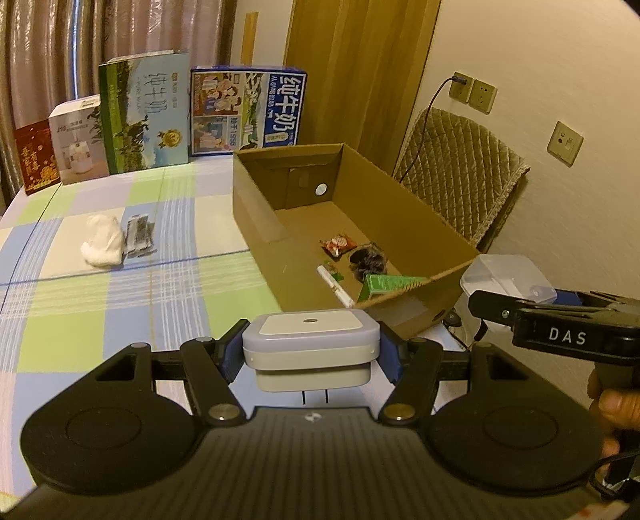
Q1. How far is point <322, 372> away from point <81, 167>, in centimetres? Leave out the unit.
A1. 71.0

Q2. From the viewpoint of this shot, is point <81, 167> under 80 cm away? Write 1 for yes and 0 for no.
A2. 1

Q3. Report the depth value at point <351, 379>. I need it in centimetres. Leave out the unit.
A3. 12.2

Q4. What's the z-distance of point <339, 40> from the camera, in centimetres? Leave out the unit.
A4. 68.5

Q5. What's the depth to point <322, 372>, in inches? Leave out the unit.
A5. 4.8

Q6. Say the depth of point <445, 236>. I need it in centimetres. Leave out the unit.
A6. 37.6

